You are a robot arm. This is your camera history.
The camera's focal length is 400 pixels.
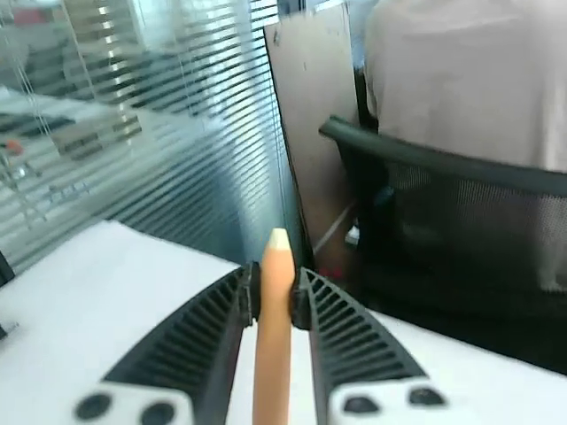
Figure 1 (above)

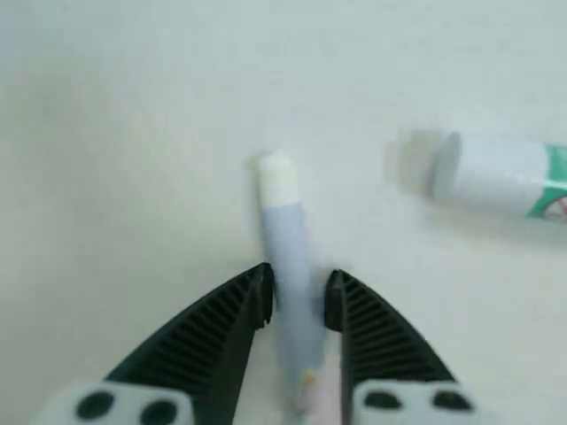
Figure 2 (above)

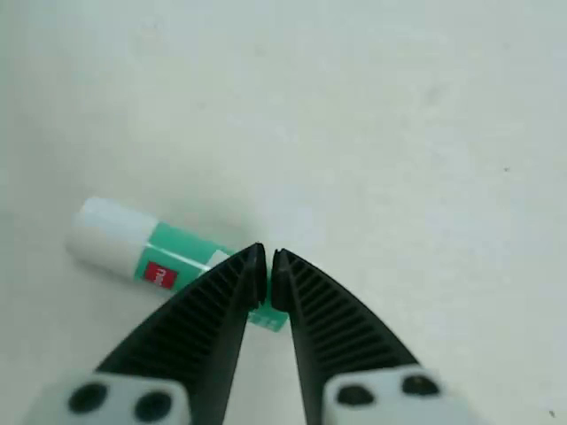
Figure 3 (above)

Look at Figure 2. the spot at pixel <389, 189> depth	12.9 centimetres
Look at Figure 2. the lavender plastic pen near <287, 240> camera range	13.3 centimetres
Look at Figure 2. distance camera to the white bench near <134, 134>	13.6 centimetres
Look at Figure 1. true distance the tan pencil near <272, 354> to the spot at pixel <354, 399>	6.4 centimetres
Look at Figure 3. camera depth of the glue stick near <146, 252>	13.6 centimetres
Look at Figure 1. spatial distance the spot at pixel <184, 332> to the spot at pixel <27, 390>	49.2 centimetres
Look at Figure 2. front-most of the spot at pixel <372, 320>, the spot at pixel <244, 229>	the spot at pixel <372, 320>
